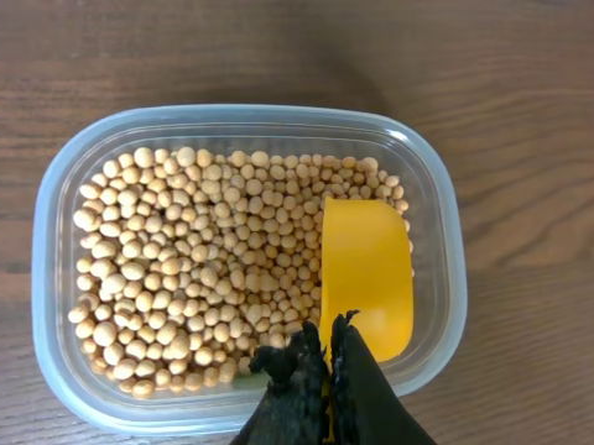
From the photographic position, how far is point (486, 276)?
25.0 centimetres

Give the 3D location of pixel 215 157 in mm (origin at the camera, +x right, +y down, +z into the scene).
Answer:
(-34, -28, 172)

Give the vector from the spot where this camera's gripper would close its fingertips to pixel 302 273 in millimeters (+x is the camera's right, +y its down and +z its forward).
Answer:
(-2, -12, 78)

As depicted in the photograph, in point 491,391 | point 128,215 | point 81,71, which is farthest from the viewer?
point 491,391

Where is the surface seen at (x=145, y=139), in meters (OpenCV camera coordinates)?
(-0.058, -0.032, 0.156)

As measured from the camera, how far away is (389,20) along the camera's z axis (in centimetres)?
26.2

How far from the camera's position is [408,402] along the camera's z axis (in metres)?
0.228

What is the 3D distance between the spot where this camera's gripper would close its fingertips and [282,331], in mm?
73

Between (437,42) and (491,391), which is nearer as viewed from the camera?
(491,391)

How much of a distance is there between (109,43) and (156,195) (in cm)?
11.7

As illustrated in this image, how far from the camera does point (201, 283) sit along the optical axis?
0.530ft

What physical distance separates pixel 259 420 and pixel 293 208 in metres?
0.121

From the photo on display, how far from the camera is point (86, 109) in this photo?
216mm

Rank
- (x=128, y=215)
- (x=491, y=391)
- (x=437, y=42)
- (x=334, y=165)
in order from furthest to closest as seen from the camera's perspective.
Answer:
(x=437, y=42), (x=491, y=391), (x=334, y=165), (x=128, y=215)

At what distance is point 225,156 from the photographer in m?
0.173

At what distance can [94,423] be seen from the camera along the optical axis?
13.2 centimetres

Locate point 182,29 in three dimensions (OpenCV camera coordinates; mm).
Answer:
(-66, -112, 233)

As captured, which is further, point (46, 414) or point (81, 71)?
point (81, 71)

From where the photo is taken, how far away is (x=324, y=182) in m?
0.184

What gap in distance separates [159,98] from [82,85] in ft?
0.128

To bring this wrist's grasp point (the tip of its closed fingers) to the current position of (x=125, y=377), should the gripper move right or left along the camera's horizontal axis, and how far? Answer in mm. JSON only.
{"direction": "left", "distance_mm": 64}

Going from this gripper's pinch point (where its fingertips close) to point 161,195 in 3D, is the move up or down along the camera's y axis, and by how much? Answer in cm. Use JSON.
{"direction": "up", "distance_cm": 4.5}

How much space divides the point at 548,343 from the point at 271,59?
0.251m

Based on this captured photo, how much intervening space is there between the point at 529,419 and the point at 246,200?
0.729 feet

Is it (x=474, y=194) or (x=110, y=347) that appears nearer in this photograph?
(x=110, y=347)

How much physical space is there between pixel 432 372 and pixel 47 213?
15.3 cm

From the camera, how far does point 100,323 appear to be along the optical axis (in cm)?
14.5
